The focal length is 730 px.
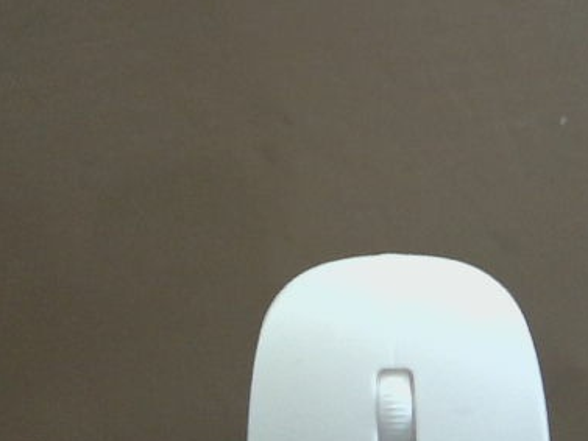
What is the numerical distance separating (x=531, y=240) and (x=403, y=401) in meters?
0.14

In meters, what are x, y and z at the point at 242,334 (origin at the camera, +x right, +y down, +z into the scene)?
(-0.017, 0.038, 0.250)

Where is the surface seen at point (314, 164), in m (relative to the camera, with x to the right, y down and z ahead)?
(0.007, -0.019, 0.247)

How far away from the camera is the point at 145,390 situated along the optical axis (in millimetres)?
251

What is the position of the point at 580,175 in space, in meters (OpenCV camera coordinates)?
(0.099, -0.016, 0.244)

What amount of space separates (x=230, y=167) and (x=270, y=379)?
5.25 inches

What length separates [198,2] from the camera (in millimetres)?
247

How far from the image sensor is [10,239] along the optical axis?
251mm

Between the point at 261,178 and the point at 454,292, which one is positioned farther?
the point at 261,178

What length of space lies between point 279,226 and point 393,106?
5.7cm

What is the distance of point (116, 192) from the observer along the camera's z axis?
250 mm

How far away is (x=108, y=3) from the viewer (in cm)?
24.8

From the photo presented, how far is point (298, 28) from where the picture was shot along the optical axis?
0.25 metres

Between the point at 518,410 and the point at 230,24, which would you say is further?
the point at 230,24

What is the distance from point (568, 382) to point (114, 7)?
201 mm

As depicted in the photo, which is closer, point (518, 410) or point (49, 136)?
point (518, 410)

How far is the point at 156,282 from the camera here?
0.25 meters

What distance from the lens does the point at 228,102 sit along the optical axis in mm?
248

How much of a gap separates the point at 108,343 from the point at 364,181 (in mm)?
102

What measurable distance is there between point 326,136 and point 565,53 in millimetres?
88

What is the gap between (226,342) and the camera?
0.25 meters
